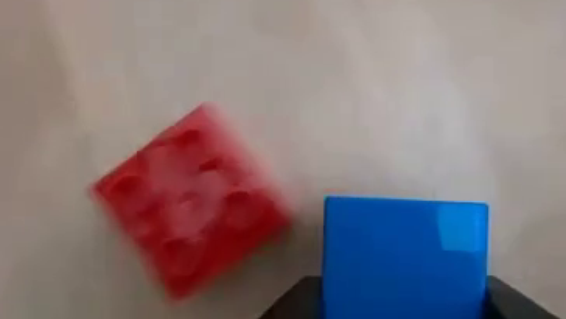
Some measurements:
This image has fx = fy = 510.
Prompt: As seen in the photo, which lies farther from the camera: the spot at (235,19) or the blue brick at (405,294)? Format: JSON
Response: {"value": "spot at (235,19)"}

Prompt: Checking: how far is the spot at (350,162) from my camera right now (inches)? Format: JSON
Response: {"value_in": 5.0}

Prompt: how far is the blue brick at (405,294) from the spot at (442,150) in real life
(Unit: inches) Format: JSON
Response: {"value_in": 2.0}

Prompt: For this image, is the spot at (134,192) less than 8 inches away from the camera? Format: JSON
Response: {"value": true}

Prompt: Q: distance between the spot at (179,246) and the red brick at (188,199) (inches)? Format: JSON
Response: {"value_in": 0.4}

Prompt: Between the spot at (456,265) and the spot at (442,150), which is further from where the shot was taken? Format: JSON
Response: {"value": "spot at (442,150)"}

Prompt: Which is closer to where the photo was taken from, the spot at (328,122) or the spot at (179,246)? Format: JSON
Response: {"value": "spot at (179,246)"}

